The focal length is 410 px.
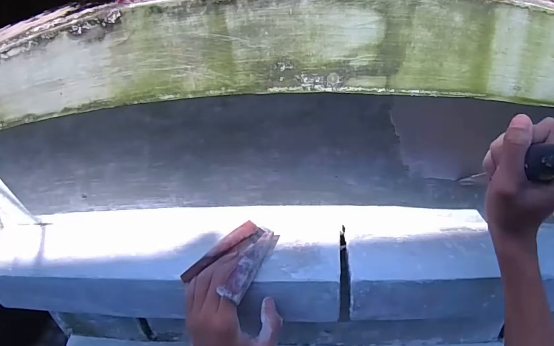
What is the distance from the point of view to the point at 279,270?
409 millimetres

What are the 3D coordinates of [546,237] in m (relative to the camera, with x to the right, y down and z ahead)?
(0.328, 0.067, 0.412)

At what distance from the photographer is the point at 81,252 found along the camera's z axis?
1.508 feet

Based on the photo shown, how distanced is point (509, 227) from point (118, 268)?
40.7cm

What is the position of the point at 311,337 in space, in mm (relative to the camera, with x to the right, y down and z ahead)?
(53, 263, 609)

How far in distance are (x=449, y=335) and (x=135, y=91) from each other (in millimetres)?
581

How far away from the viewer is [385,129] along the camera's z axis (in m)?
0.39

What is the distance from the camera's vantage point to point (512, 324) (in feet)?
0.96

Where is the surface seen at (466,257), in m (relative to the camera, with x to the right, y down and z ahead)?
(0.205, 0.088, 0.398)

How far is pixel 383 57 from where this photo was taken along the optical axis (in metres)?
0.26

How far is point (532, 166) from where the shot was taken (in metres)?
0.24

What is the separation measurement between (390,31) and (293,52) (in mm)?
65

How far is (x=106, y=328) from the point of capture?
0.64 metres

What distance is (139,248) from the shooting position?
0.46 meters

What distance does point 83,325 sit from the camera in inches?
25.49
